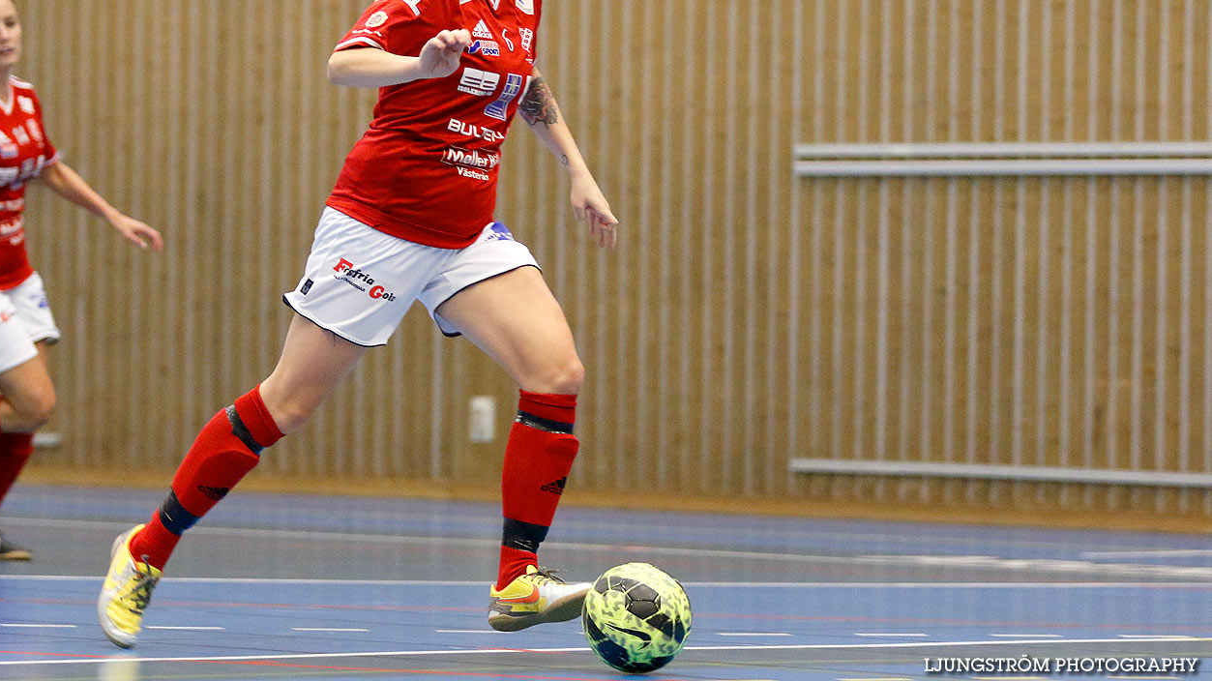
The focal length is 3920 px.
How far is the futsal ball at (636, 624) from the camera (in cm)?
806.2
